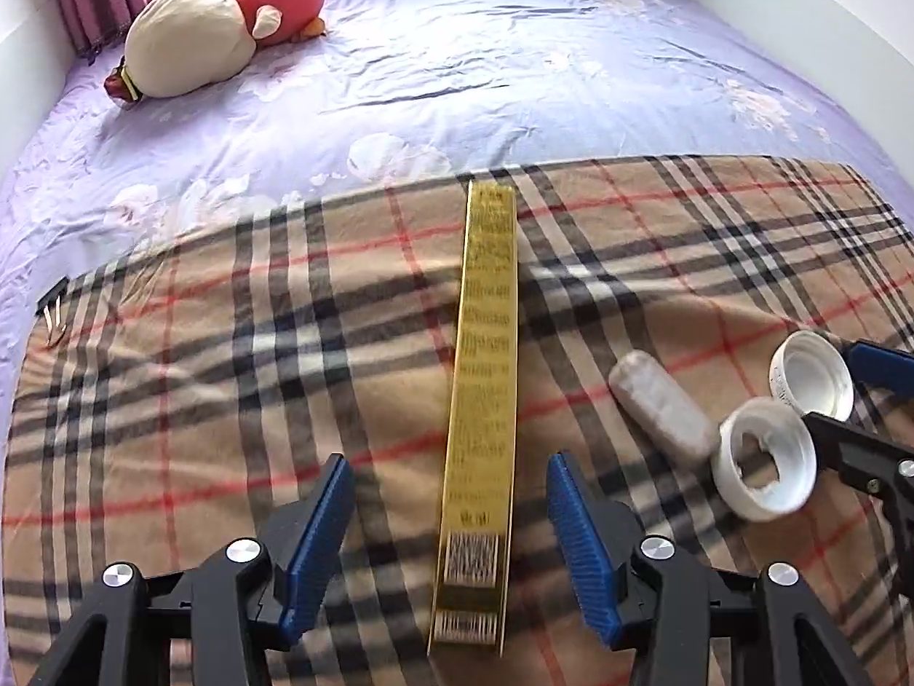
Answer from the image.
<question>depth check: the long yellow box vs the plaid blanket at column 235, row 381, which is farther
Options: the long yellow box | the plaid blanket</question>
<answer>the plaid blanket</answer>
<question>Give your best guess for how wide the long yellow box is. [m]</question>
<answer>0.018 m</answer>
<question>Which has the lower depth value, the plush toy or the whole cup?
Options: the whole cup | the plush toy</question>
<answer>the whole cup</answer>
